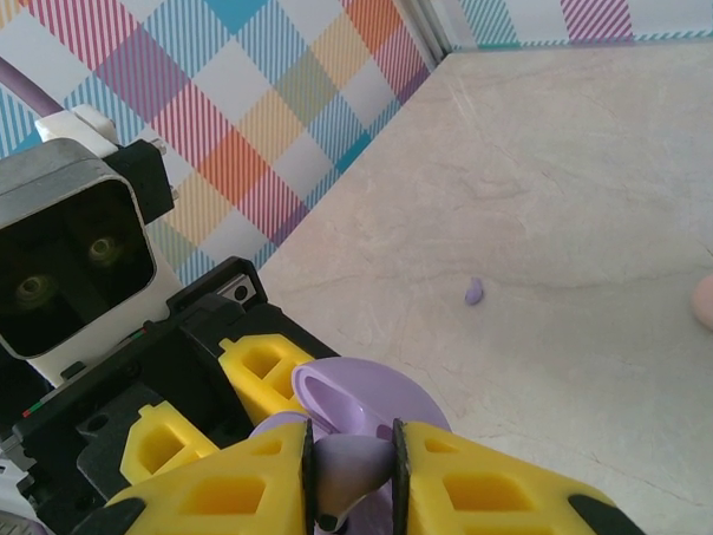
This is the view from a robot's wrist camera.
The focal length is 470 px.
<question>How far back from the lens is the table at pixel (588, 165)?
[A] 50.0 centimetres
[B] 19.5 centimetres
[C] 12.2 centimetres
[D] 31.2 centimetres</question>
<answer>A</answer>
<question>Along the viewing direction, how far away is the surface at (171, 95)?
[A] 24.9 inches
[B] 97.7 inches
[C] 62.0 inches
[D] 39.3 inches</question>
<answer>A</answer>
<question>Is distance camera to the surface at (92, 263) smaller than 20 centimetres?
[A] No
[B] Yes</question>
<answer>B</answer>
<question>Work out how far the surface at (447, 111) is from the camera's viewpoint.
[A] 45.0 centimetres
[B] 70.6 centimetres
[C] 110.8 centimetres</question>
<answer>B</answer>
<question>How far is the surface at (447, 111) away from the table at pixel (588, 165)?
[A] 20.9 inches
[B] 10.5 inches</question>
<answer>B</answer>
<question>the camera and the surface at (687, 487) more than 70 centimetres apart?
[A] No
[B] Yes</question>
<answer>A</answer>
